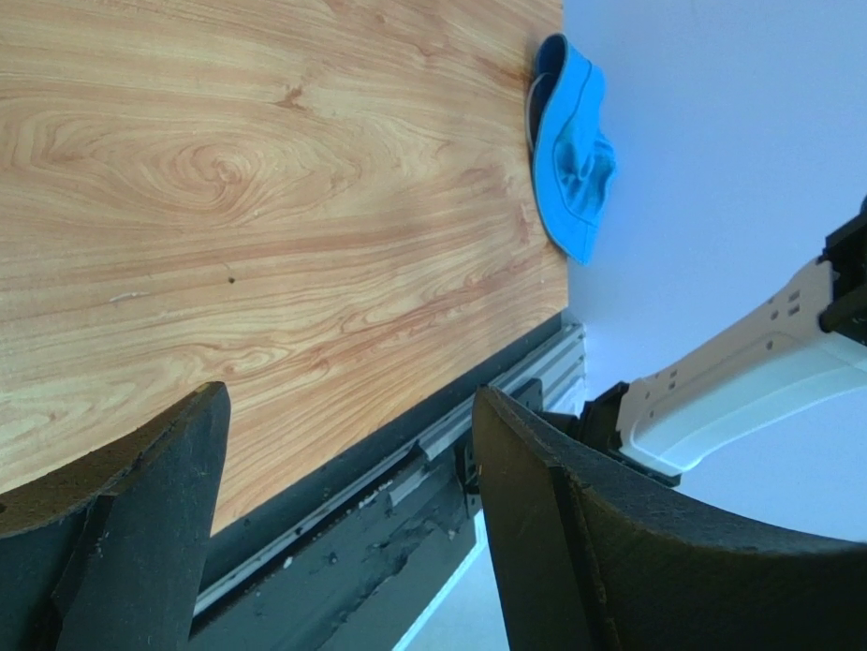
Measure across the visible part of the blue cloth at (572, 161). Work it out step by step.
Physical size ≈ 26.4 cm
Edges: (559, 34), (584, 263)
Apparent size = √((584 - 559)² + (263 - 34)²) = 230 px
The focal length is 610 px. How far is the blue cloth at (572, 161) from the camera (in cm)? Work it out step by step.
Distance from the camera = focal length · physical size / apparent size = 610 · 26.4 / 230 = 70.0 cm
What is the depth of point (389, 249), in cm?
40.5
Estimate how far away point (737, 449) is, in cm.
75.5
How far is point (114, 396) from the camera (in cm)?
23.8
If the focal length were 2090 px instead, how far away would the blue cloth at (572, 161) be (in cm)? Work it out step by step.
Distance from the camera = focal length · physical size / apparent size = 2090 · 26.4 / 230 = 239.9 cm
